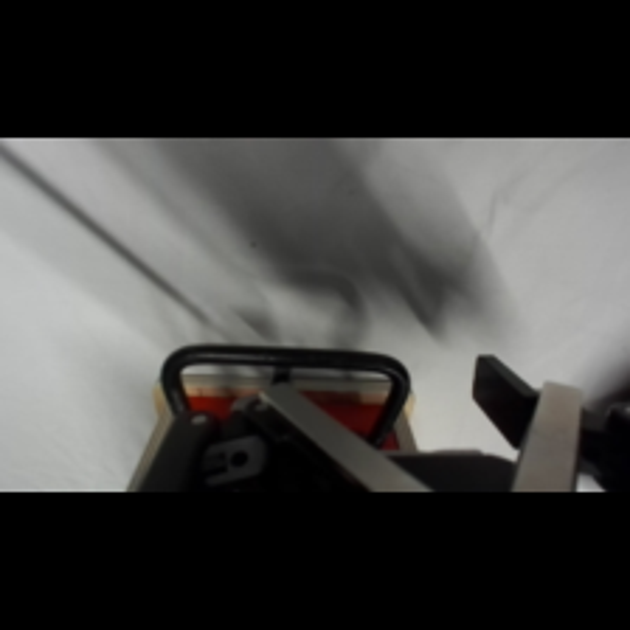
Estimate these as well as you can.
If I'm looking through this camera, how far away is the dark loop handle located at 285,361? About 13.4 centimetres
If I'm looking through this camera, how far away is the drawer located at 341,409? About 19.8 centimetres
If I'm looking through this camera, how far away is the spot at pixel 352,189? About 14.6 centimetres
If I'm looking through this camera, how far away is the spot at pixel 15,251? About 15.5 centimetres
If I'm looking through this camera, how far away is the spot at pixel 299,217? About 15.2 centimetres
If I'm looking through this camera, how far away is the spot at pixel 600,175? About 14.6 centimetres
